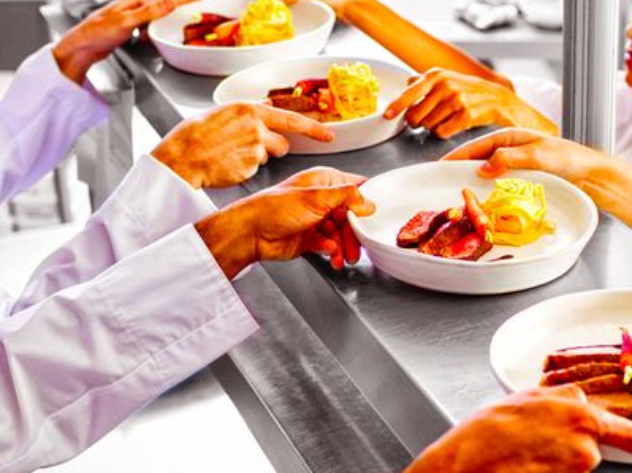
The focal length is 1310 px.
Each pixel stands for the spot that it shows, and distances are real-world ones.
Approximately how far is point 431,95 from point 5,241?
135 centimetres

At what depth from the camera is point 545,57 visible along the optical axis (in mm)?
4107

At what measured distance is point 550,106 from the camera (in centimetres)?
288

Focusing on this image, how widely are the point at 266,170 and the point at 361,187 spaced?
0.24 meters

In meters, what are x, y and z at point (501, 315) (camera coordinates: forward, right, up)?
(1.47, 0.21, -0.09)

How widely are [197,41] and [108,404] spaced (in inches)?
34.3

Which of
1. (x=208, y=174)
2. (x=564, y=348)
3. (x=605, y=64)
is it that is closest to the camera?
(x=564, y=348)

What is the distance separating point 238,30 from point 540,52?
1877mm

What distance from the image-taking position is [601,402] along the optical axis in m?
1.24

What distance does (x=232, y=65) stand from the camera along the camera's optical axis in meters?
2.35

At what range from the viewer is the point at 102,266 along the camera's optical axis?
204cm

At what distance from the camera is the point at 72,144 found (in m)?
2.80

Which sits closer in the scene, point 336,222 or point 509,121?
point 336,222

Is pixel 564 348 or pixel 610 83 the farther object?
pixel 610 83

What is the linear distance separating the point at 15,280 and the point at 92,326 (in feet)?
3.39

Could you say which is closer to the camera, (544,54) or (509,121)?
(509,121)

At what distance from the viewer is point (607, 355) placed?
1.30 m

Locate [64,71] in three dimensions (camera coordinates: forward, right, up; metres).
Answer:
(2.66, -0.50, 0.33)

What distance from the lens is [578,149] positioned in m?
1.76

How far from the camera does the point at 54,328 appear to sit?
1.80 metres

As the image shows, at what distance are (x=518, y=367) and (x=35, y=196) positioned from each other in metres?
4.26

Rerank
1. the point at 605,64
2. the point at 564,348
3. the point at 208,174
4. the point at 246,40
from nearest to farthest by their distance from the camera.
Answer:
the point at 564,348
the point at 605,64
the point at 208,174
the point at 246,40

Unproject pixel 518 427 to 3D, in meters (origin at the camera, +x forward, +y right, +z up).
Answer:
(1.21, 0.19, -0.18)
